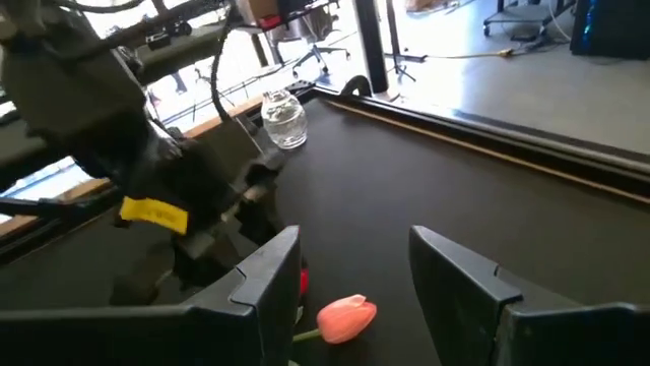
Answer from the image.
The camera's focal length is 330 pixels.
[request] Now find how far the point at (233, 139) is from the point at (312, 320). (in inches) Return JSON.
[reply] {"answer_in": 7.1}
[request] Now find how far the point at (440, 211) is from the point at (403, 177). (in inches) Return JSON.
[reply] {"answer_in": 3.2}
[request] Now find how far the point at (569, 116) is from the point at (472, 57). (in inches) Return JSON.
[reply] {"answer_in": 49.4}
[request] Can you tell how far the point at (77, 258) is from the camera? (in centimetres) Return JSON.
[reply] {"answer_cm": 47.9}
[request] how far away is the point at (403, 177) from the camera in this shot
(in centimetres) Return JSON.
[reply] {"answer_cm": 43.9}
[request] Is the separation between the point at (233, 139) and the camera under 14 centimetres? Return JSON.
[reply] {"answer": false}
